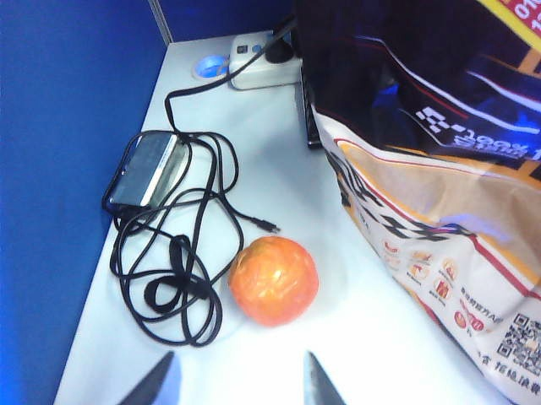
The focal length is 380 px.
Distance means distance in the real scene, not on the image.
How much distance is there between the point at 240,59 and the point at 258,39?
54 mm

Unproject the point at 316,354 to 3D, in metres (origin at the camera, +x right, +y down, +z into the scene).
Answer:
(0.033, 0.128, 0.324)

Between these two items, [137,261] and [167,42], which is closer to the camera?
[137,261]

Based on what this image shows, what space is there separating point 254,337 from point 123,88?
1.179ft

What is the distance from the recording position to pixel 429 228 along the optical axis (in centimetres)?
26.4

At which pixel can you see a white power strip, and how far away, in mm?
[254, 63], 540 mm

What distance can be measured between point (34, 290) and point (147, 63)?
1.254 feet

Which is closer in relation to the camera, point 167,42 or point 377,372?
point 377,372

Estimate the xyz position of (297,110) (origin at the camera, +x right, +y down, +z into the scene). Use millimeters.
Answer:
(27, -125, 516)

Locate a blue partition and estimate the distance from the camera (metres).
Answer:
(51,169), 0.353 metres

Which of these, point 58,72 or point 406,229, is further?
point 58,72

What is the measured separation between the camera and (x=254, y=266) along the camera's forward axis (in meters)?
0.300

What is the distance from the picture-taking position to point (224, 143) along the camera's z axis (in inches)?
19.59

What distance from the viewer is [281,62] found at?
1.748 ft

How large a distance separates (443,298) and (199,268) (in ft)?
0.742

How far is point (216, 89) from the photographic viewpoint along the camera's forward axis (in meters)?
0.572

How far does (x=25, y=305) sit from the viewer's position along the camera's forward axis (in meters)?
0.310

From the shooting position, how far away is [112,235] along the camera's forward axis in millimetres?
431

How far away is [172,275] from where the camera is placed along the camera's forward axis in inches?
14.77
